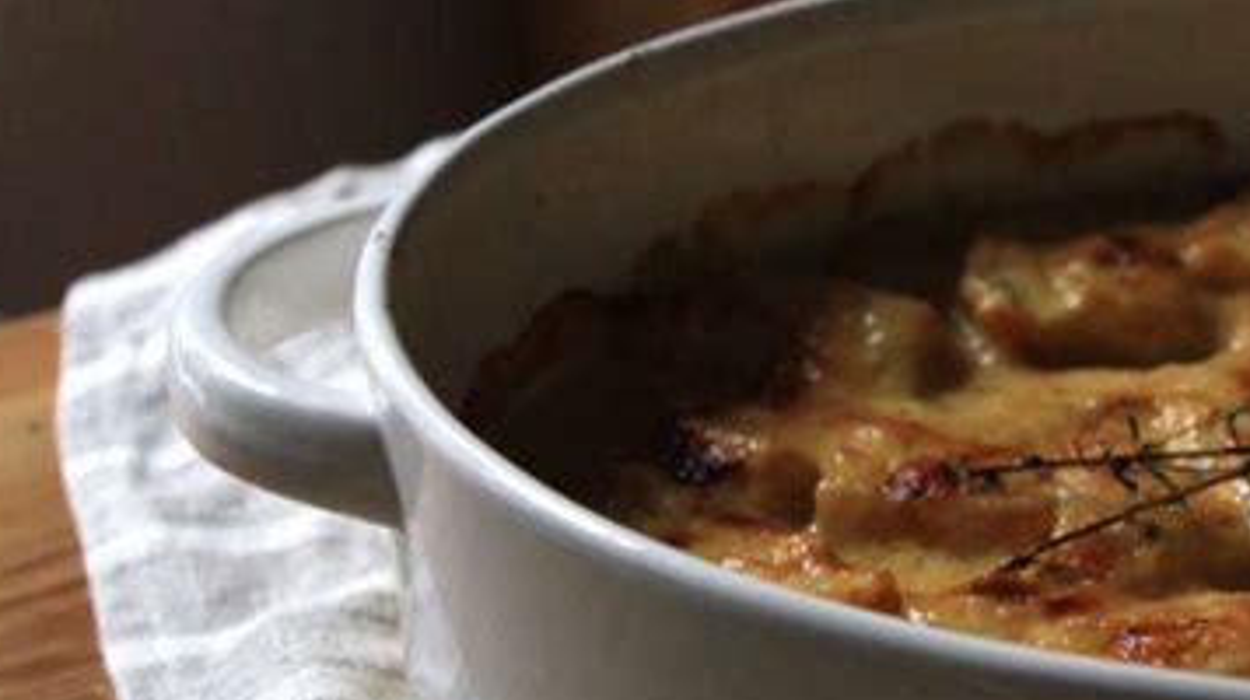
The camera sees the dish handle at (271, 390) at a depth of eight hundred twenty-one millimetres.
